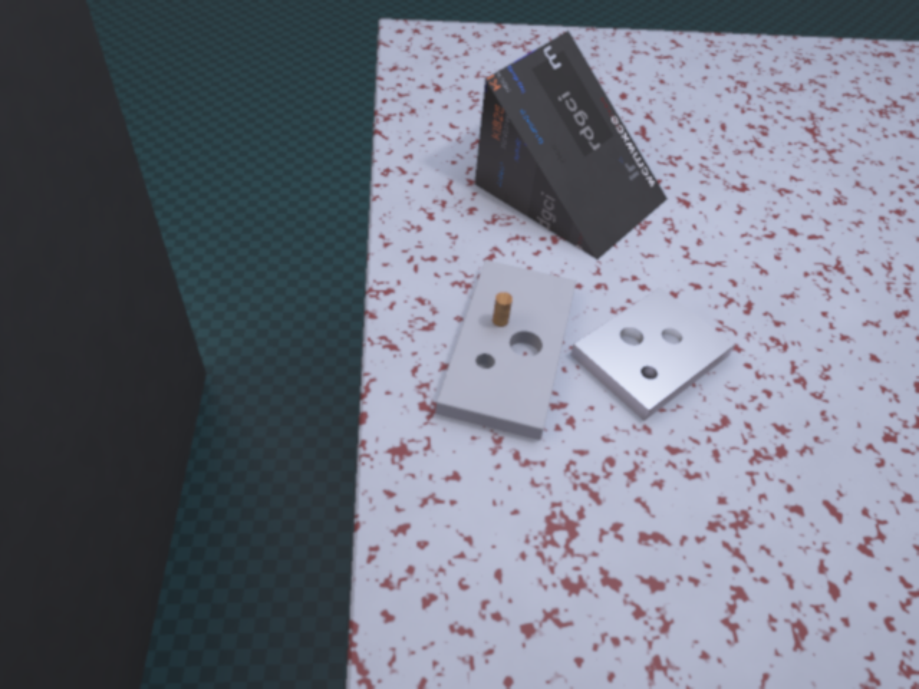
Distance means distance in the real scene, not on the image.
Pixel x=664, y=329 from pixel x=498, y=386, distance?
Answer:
About 133 mm.
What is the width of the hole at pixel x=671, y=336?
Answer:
About 15 mm.
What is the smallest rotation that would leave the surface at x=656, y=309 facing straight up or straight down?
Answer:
About 0 deg.
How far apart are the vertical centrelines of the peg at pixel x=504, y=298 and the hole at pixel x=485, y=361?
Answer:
About 38 mm.
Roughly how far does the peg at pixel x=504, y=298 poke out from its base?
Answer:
About 24 mm.
